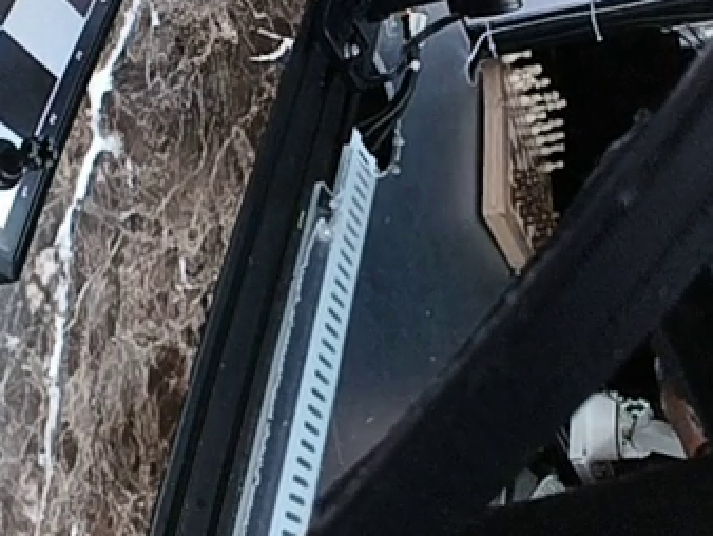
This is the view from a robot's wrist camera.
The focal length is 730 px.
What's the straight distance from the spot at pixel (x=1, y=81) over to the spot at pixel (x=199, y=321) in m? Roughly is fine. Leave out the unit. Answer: 0.15
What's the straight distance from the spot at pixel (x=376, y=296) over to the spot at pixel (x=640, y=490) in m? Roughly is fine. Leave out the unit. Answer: 0.42
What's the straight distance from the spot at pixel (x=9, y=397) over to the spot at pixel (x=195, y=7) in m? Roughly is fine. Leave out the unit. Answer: 0.22
